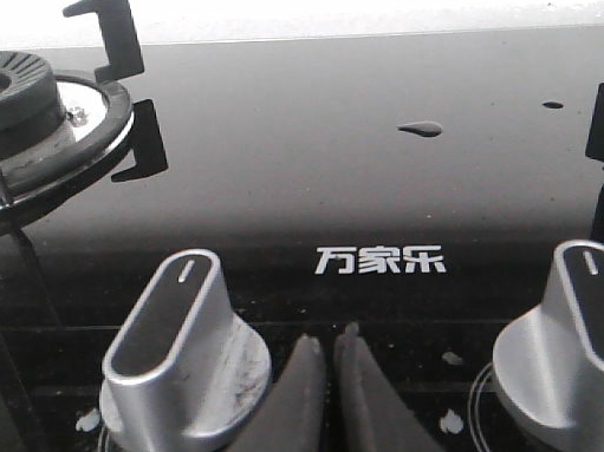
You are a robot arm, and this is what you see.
1. Who's farther from the camera here, point (x=43, y=419) or point (x=128, y=346)?
point (x=43, y=419)
2. Depth to point (x=151, y=381), please.
12.0 cm
3. Range to point (x=571, y=6)?
49.2 cm
4. Where along the depth axis is point (x=21, y=102), counting from the camera?
28.0 cm
